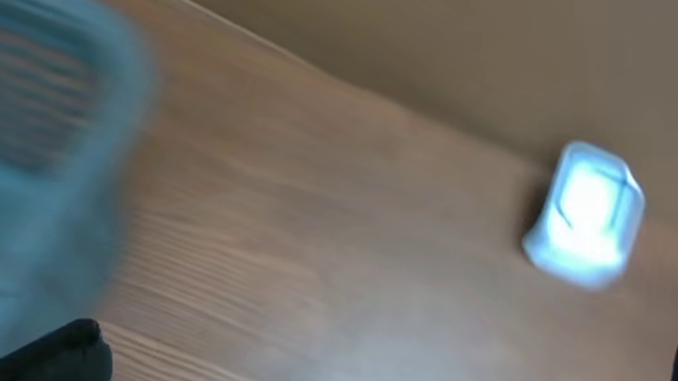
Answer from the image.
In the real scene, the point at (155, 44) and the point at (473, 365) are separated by 52.8 cm, point to point.
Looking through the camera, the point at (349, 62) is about 70.3 cm away.
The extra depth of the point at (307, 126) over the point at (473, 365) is 9.2 cm.
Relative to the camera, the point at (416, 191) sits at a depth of 63.5 cm.
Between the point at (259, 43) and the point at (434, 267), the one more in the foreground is the point at (434, 267).
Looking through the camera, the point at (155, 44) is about 66.0 cm away.
